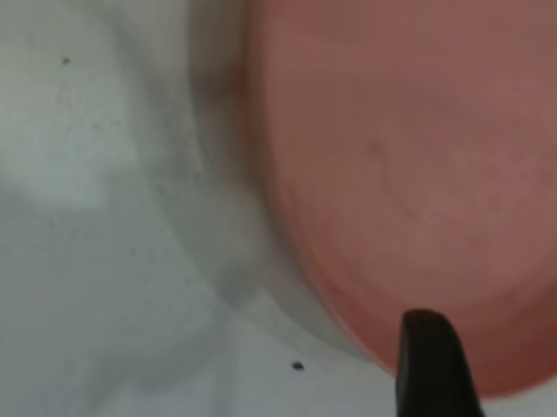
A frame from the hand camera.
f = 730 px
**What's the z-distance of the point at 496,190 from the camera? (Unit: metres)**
0.249m.

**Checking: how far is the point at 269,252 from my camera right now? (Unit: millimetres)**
202mm.

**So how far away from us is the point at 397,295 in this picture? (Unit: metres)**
0.231m.

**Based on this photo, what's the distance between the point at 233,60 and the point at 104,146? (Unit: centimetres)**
4.0cm.

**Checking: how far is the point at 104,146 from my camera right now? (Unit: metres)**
0.172m.

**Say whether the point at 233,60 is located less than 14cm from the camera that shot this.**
No.

